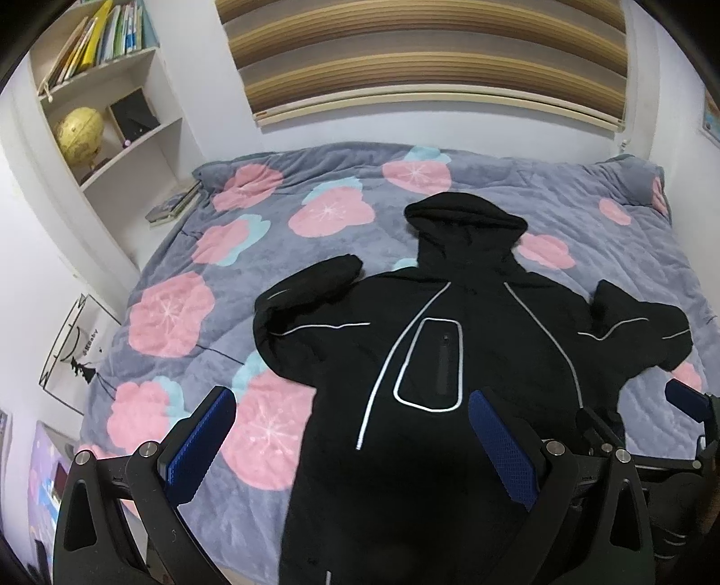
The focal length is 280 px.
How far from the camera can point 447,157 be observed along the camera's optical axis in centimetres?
80.3

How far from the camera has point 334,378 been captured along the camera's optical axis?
0.417 m

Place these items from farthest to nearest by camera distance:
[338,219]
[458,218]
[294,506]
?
1. [338,219]
2. [458,218]
3. [294,506]

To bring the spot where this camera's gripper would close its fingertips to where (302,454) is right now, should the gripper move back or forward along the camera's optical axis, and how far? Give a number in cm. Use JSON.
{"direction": "forward", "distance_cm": 23.2}

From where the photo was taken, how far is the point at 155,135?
0.845 metres

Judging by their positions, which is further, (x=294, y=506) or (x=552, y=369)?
(x=552, y=369)

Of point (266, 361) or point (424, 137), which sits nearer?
point (266, 361)

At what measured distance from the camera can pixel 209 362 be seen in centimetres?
53.3

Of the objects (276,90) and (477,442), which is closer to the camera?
(477,442)

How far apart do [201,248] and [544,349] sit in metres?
0.933

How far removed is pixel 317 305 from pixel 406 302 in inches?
6.53

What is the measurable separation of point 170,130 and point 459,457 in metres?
1.444

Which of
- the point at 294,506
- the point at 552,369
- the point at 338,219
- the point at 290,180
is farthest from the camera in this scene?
the point at 290,180

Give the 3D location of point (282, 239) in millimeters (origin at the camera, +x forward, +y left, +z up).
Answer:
(720, 190, 184)

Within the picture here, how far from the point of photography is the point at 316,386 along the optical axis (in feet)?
1.359

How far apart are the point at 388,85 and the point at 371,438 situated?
0.925 m

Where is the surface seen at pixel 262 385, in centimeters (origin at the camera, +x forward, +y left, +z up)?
(47.6, 16.4, -13.9)

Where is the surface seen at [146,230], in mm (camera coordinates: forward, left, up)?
(908, 861, 327)

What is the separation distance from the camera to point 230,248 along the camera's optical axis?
29.58 inches

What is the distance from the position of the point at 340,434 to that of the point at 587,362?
427mm

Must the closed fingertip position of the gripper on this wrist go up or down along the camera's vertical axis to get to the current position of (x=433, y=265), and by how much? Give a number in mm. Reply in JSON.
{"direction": "up", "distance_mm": 122}

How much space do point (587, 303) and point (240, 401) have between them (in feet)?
2.364

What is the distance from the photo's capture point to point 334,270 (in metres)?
0.549

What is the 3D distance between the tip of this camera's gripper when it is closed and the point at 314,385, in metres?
0.309

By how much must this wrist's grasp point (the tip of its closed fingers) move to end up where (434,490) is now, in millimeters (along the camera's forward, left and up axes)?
(188, -111, -216)

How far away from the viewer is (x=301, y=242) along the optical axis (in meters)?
0.693

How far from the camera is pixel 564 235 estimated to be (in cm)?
56.6
